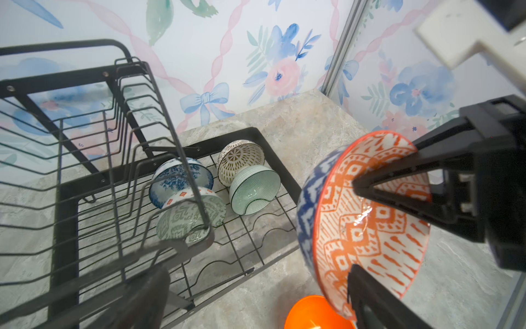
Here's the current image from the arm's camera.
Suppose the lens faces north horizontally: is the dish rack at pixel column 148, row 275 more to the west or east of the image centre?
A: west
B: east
A
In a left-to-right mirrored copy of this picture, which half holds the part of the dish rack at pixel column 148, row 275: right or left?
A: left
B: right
B
